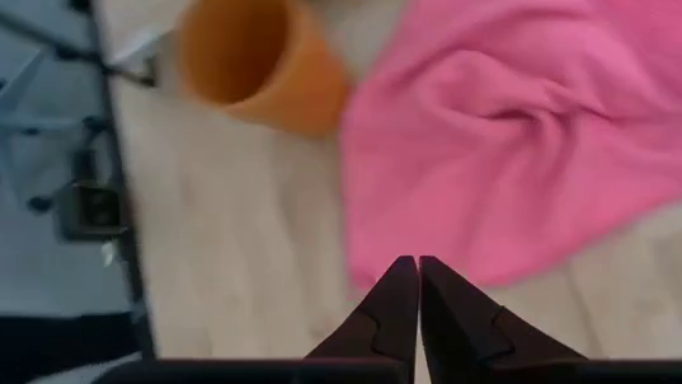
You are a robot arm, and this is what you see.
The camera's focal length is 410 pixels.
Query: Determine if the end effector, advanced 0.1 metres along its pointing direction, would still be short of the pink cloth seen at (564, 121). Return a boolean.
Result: true
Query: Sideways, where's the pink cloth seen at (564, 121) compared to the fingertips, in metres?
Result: 0.101 to the right
